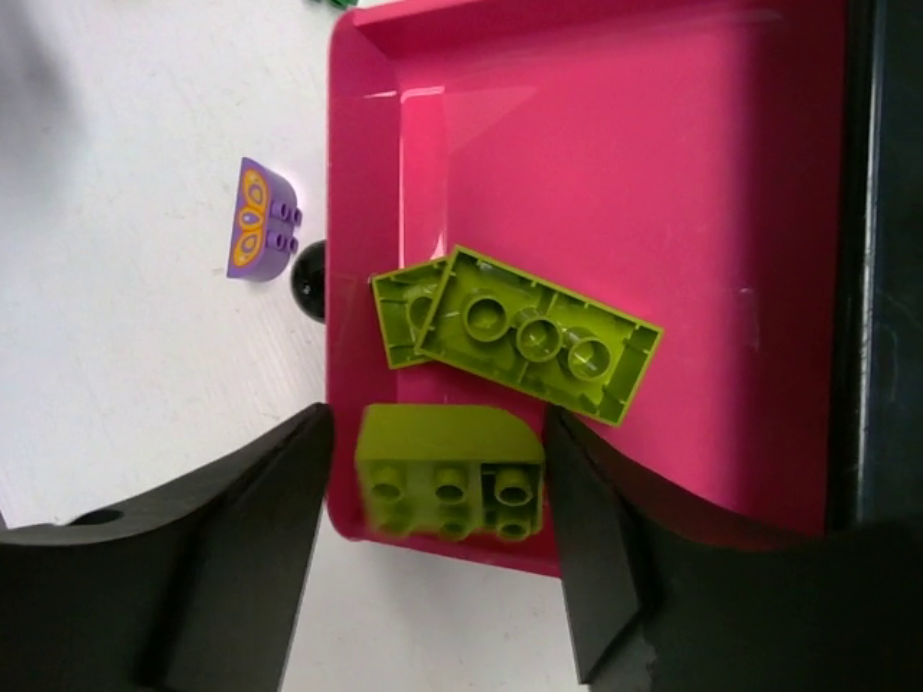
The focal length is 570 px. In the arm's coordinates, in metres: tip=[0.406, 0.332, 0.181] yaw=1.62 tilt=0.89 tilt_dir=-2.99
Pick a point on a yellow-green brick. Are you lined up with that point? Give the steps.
Yellow-green brick: at (450, 473)
Spot straight below the gripper: (438, 417)
Gap right in the picture ≈ 0.006 m
Gap up in the picture ≈ -0.011 m
Picture right, in the arm's axes = (cos(yaw), sin(yaw)) = (cos(1.62), sin(1.62)) = (-0.049, 0.999)
Picture up, in the arm's axes = (-sin(yaw), cos(yaw)) = (-0.999, -0.049)
Move = gap right × picture right + gap up × picture up = 0.006 × (-0.049, 0.999) + (-0.011) × (-0.999, -0.049) = (0.011, 0.007) m
Target = tip + move = (0.406, 0.332) + (0.011, 0.007) = (0.417, 0.339) m
Length of the move = √(0.011² + 0.007²) = 0.013 m
Lined up (within 0.02 m)? 0.013 < 0.02, so yes
